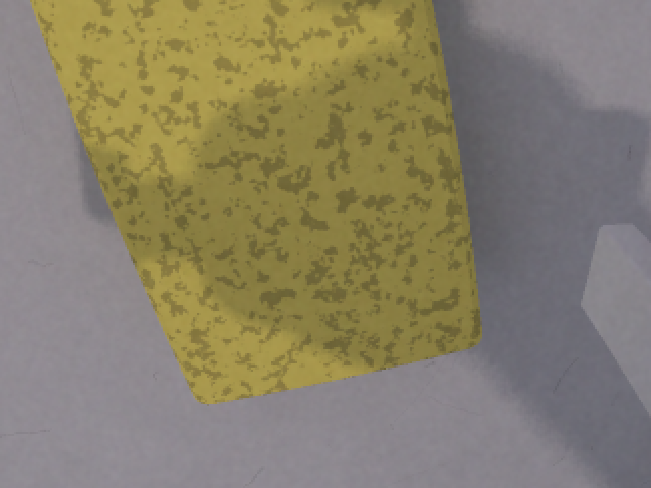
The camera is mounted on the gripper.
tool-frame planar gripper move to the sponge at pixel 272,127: left: 0 cm / up: 1 cm
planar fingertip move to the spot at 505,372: right: 7 cm / down: 8 cm
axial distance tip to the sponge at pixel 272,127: 3 cm
